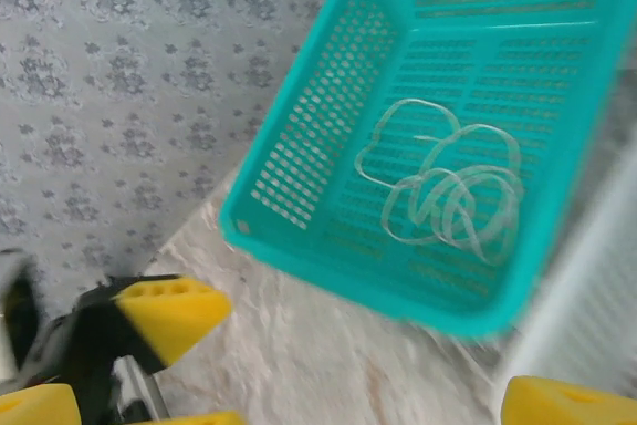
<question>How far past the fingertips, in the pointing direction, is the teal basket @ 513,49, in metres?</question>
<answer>0.382 m</answer>
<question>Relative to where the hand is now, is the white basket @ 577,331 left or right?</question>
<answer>right</answer>
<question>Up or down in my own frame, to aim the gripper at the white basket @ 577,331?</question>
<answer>down</answer>
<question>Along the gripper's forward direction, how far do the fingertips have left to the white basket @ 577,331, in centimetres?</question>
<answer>13.0 cm</answer>
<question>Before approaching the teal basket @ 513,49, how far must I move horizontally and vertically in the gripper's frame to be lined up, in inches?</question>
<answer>8.7 in right; 2.4 in up</answer>
